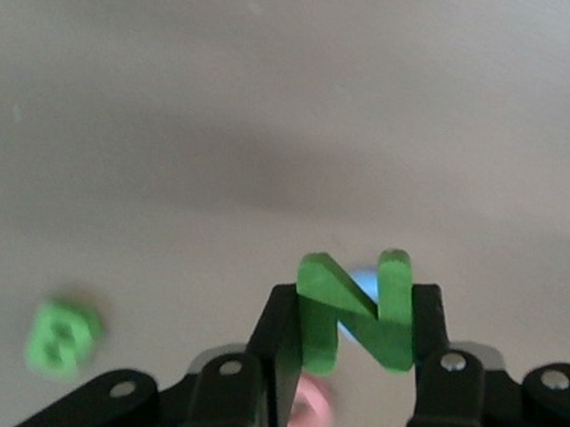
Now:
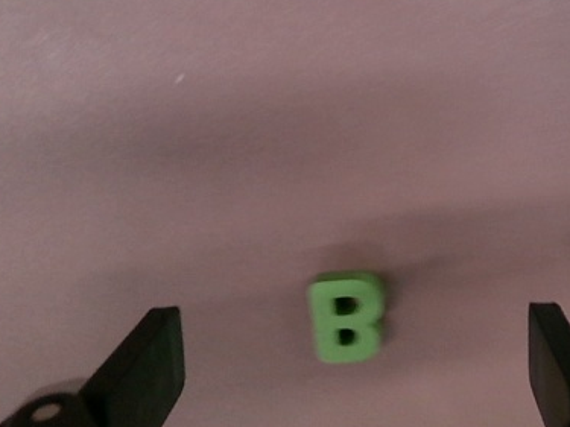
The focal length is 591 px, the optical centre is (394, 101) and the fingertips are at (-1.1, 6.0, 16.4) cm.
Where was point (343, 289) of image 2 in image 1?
[65, 317]
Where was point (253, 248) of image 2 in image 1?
[13, 256]
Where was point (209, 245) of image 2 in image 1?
out of view
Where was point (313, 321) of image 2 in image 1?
[33, 329]
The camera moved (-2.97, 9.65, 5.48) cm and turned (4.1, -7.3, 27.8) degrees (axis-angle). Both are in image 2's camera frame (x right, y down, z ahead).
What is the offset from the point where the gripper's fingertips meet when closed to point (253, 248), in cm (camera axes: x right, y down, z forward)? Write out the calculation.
Match in image 1: (13, 256)
Lens distortion: small
Without the rotation = (13, 256) rotated by (-4.1, 7.3, -27.8) degrees = (219, 429)
Parallax in y = 429 - 248 = 181 px
Pixels from centre = 429 - 101 = 328 px
Depth = (focal length * move down - pixels from centre * move ahead) / parallax = (591 * 9.65 - 328 * 5.48) / 181 = (5703.15 - 1797.44) / 181 = 3905.71 / 181 = 21.6 cm
Right of the camera = (x - centre x) * depth / focal length = (253 - 394) * 21.6 / 591 = -5.2 cm
Down from the camera = (y - centre y) * depth / focal length = (248 - 101) * 21.6 / 591 = 5.4 cm
From the fingertips = (right, down, depth) - fingertips = (-5.2, 5.4, 21.6) - (-1.1, 6.0, 16.4) = (-4.1, -0.6, 5.2) cm
Between the fingers? no
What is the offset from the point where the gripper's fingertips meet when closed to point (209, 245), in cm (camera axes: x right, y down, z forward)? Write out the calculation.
Match in image 1: out of view, so can't triangulate
Estimated depth: about 20.9 cm
Right of the camera = (x - centre x) * depth / focal length = (209 - 394) * 20.9 / 591 = -6.5 cm
Down from the camera = (y - centre y) * depth / focal length = (245 - 101) * 20.9 / 591 = 5.1 cm
From the fingertips = (right, down, depth) - fingertips = (-6.5, 5.1, 20.9) - (-1.1, 6.0, 16.4) = (-5.4, -0.9, 4.5) cm
Between the fingers? no
